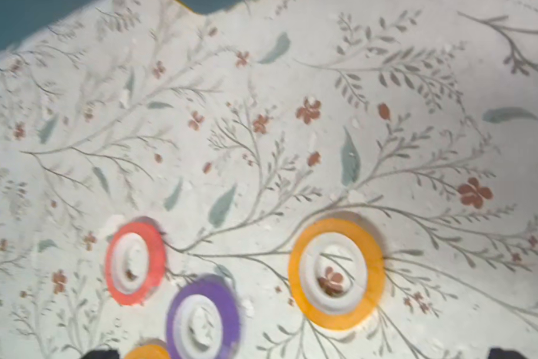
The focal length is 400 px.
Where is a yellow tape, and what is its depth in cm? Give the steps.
Position in the image: (344, 227)
Endpoints: (288, 274), (384, 274)
Size in pixels = 384 − 288 = 96 px
Actual size ≈ 5.6 cm
Distance from the camera = focal length × actual size ÷ size in pixels = 400 × 5.6 ÷ 96 = 23.3 cm
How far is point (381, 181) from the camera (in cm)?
21.9
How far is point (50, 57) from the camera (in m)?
0.41
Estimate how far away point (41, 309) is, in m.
0.34
